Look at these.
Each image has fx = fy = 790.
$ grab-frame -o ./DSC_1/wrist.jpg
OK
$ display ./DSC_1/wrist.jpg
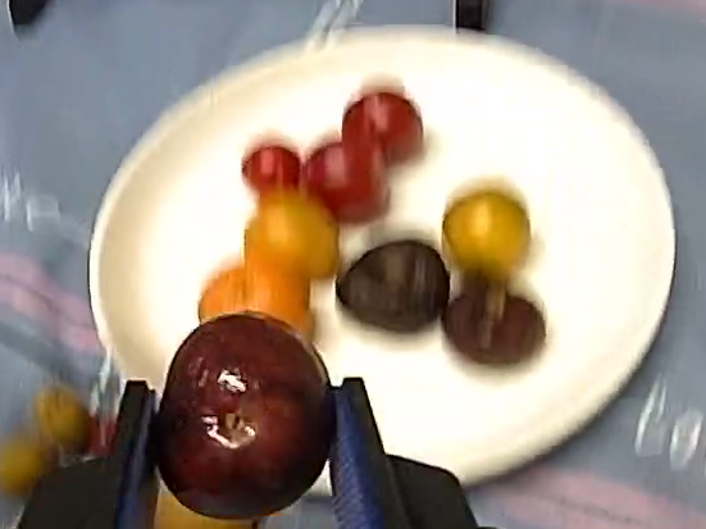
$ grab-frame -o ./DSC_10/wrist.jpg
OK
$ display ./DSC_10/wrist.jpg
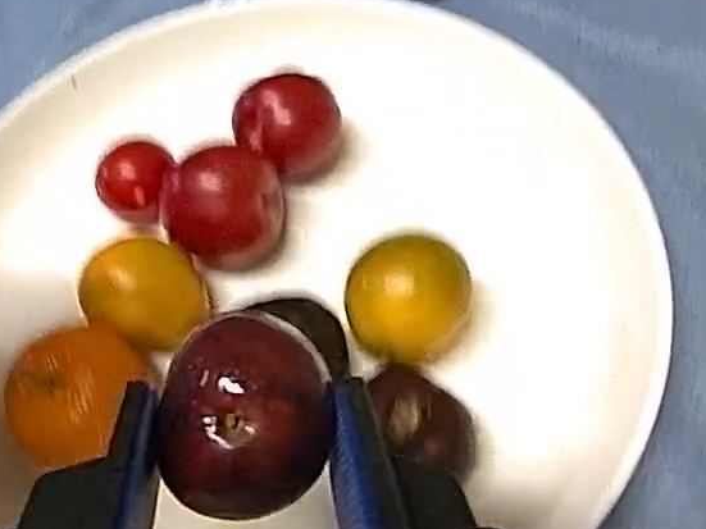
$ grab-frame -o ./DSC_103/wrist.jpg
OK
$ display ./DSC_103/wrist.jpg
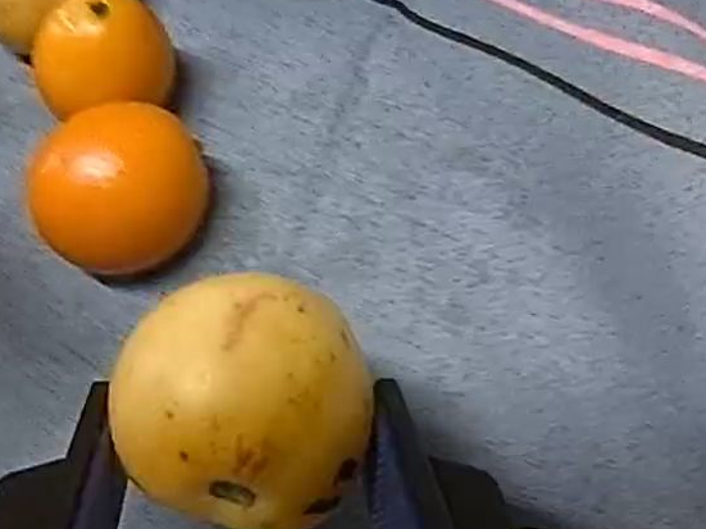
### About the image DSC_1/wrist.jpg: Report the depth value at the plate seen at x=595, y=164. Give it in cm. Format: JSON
{"value_cm": 34.2}

